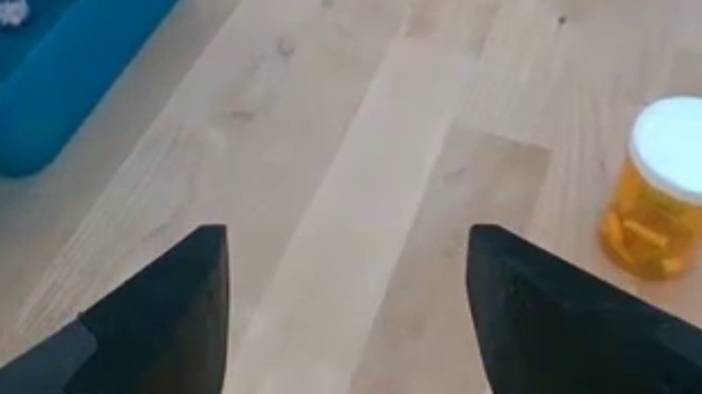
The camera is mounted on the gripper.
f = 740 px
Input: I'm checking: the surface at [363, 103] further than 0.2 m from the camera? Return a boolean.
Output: true
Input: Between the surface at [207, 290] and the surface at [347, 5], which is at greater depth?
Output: the surface at [347, 5]
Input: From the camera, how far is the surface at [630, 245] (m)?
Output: 0.308 m
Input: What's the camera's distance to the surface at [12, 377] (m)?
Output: 0.063 m
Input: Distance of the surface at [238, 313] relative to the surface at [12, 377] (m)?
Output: 0.245 m
